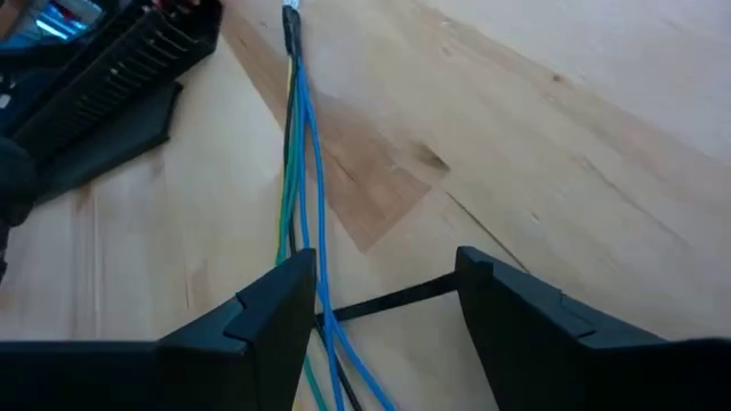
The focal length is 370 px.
Is point (299, 85) further away from the camera than the thin black strip located at (388, 299)?
yes
The thin black strip located at (388, 299) is how far from point (711, 330)?
3.3in
Which is the more distant of point (438, 83) and point (486, 234)?
point (438, 83)
What distance separates point (711, 330) from the camera?
3.2in
